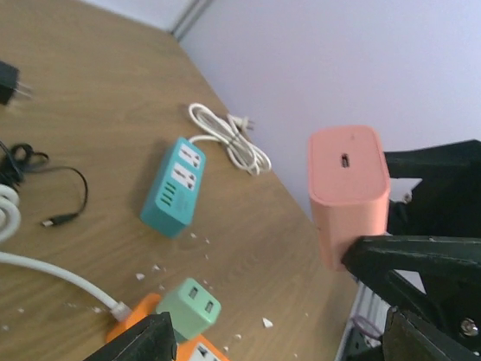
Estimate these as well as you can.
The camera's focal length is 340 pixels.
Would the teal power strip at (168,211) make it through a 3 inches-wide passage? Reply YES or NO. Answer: YES.
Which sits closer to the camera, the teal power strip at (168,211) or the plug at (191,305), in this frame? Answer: plug
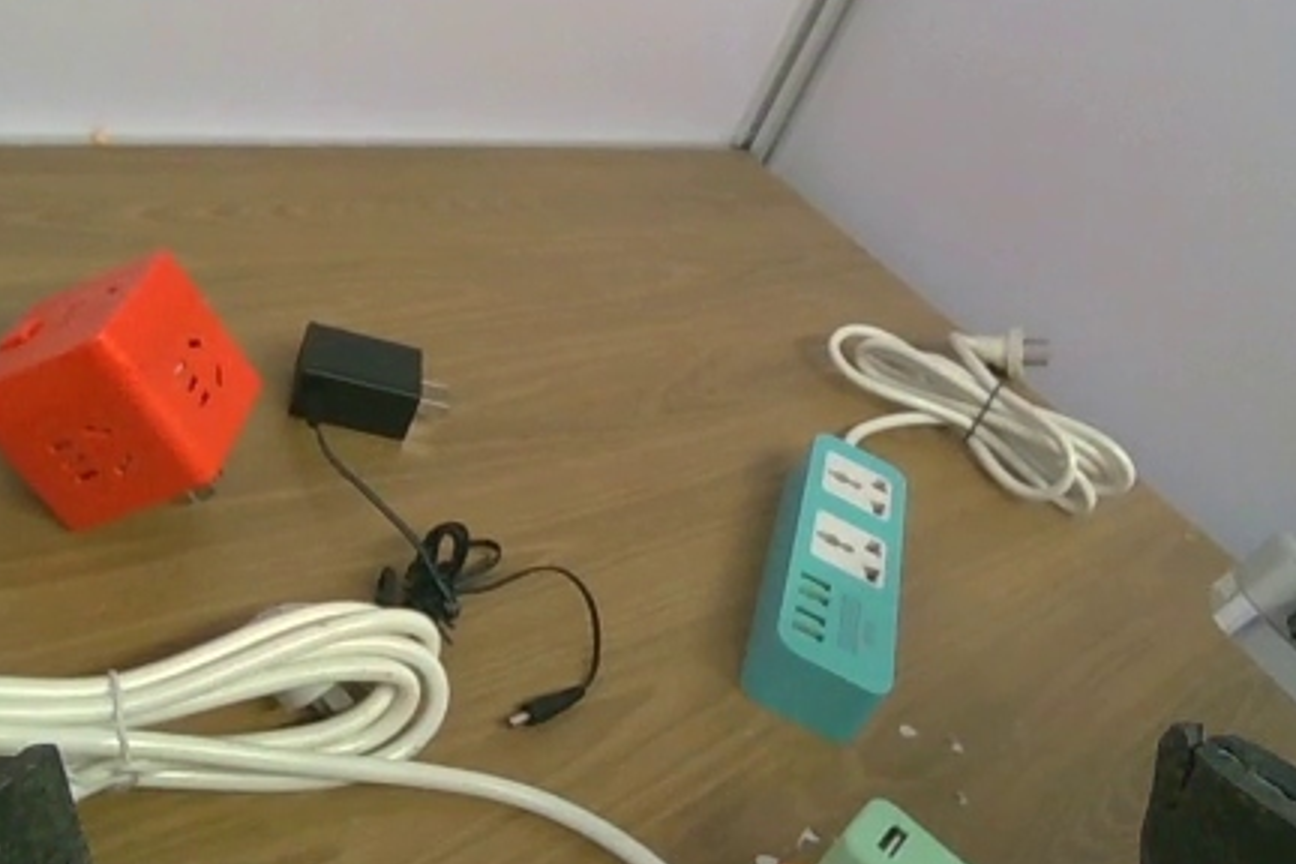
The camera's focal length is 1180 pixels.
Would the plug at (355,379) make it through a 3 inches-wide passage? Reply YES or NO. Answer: YES.
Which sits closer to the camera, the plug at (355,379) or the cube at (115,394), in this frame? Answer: cube
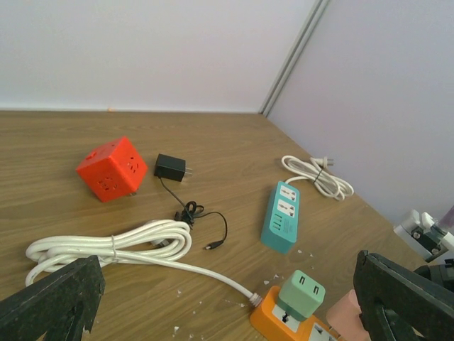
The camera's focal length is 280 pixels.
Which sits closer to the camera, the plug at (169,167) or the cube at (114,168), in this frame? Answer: cube
